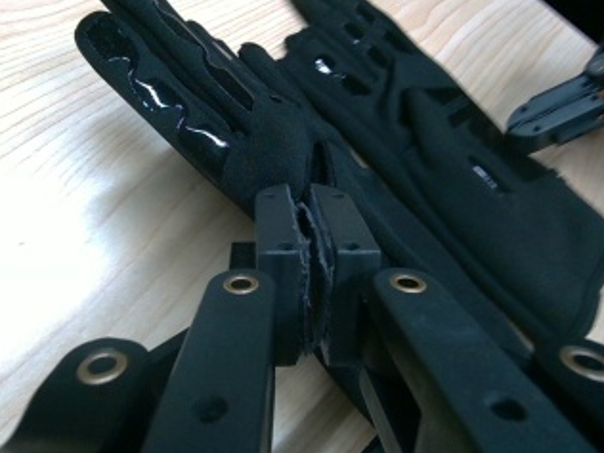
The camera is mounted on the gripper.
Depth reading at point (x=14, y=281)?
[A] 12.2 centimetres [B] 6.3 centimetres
A

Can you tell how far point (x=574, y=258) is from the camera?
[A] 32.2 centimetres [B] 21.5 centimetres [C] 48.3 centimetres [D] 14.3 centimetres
B

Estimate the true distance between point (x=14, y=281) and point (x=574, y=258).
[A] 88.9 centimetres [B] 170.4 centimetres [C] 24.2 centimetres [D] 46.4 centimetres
C

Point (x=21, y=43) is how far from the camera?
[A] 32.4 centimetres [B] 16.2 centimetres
B

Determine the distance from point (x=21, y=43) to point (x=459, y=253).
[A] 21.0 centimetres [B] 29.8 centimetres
A

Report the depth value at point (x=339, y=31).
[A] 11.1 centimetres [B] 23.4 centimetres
B

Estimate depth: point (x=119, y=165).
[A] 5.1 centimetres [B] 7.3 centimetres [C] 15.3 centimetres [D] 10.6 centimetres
C

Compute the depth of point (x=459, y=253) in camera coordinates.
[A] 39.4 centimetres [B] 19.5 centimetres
B

